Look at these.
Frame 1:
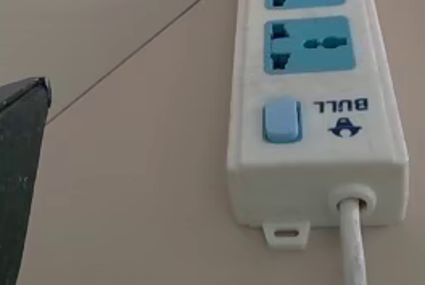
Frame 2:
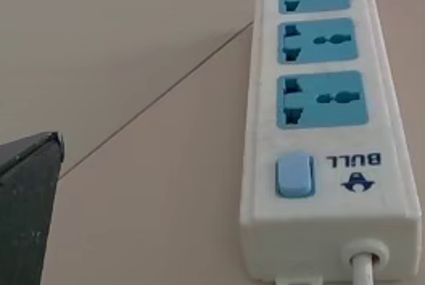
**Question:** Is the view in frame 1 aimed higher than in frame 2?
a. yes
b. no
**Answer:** b. no

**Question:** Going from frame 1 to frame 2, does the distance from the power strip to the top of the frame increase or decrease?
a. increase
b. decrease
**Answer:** a. increase

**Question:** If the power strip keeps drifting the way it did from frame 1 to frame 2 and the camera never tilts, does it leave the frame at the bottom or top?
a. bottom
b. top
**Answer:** a. bottom

